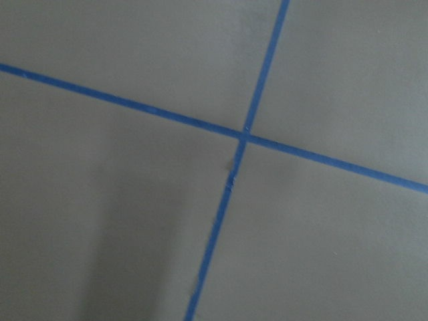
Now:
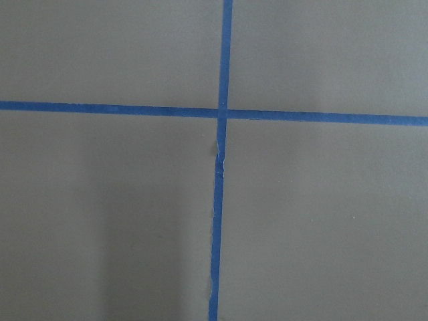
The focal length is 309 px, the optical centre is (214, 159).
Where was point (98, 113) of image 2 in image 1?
[138, 110]
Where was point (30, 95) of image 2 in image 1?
[84, 80]
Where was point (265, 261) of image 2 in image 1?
[250, 273]
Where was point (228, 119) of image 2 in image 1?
[248, 142]
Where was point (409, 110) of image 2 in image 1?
[402, 173]
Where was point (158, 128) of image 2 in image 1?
[186, 135]
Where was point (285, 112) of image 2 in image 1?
[297, 149]
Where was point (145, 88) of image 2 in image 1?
[183, 99]
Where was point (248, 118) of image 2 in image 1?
[265, 146]
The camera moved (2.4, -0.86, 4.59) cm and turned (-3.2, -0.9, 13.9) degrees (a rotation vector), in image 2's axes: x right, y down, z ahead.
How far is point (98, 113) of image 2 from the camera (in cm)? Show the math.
Same point in image 1: (138, 110)
Lens distortion: small
Without the rotation = (138, 110) rotated by (3.2, 0.9, -13.9) degrees = (131, 112)
Disparity in x = 131 − 98 = 33 px
Pixels from centre = 131 − 214 = -83 px
Depth = (focal length × move right − pixels from centre × move ahead) ÷ disparity = (309 × 2.4 − (-83) × 4.59) ÷ 33 = (741.6 − (-380.97)) ÷ 33 = 1122.57 ÷ 33 = 34.0 cm
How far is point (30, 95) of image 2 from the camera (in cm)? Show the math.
Same point in image 1: (84, 80)
Lens distortion: small
Without the rotation = (84, 80) rotated by (3.2, 0.9, -13.9) degrees = (71, 96)
Disparity in x = 71 − 30 = 41 px
Pixels from centre = 71 − 214 = -143 px
Depth = (focal length × move right − pixels from centre × move ahead) ÷ disparity = (309 × 2.4 − (-143) × 4.59) ÷ 41 = (741.6 − (-656.37)) ÷ 41 = 1397.97 ÷ 41 = 34.1 cm
